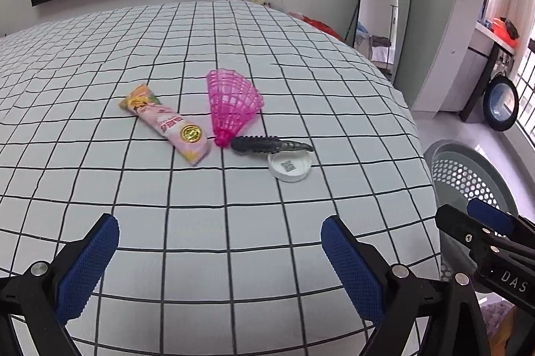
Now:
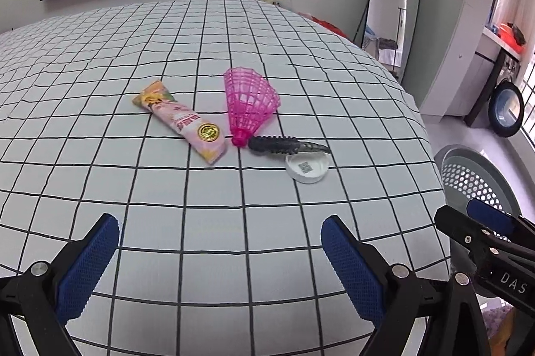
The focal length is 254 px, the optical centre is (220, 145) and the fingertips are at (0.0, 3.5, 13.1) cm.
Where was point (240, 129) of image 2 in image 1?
[222, 130]
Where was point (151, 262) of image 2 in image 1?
[135, 261]
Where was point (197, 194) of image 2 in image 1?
[180, 194]
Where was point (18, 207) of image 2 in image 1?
[11, 210]
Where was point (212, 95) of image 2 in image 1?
[197, 97]
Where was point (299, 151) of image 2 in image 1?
[281, 150]
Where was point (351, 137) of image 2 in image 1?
[336, 134]
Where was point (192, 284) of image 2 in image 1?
[176, 282]
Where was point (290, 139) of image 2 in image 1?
[272, 139]
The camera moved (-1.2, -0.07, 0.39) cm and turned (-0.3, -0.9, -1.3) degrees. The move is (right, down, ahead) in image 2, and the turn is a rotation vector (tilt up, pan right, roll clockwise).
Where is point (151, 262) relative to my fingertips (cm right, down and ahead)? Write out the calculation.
In image 1: (135, 261)
Lens distortion: too large to triangulate
Depth ~ 16.2 cm
Right of the camera ~ -4.9 cm
Down from the camera ~ 8.3 cm
From the fingertips = (right, down, depth) - fingertips = (-4.9, 8.3, 16.2) - (0.0, 3.5, 13.1) = (-4.9, 4.8, 3.1) cm
Between the fingers? no
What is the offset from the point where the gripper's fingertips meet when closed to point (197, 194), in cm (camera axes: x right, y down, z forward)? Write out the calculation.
In image 1: (180, 194)
Lens distortion: small
With the camera's turn undone = (180, 194) rotated by (0.3, 0.9, 1.3) degrees = (183, 192)
Shift in x = 183 - 197 = -14 px
Pixels from centre = 183 - 220 = -37 px
Depth = (focal length * move right - pixels from centre * move ahead) / shift = (254 * (-1.2) - (-37) * 0.39) / (-14) = (-304.8 - (-14.43)) / (-14) = -290.37 / (-14) = 20.7 cm
Right of the camera = (x - centre x) * depth / focal length = (197 - 220) * 20.7 / 254 = -1.9 cm
Down from the camera = (y - centre y) * depth / focal length = (194 - 145) * 20.7 / 254 = 4.0 cm
From the fingertips = (right, down, depth) - fingertips = (-1.9, 4.0, 20.7) - (0.0, 3.5, 13.1) = (-1.9, 0.5, 7.6) cm
Between the fingers? no
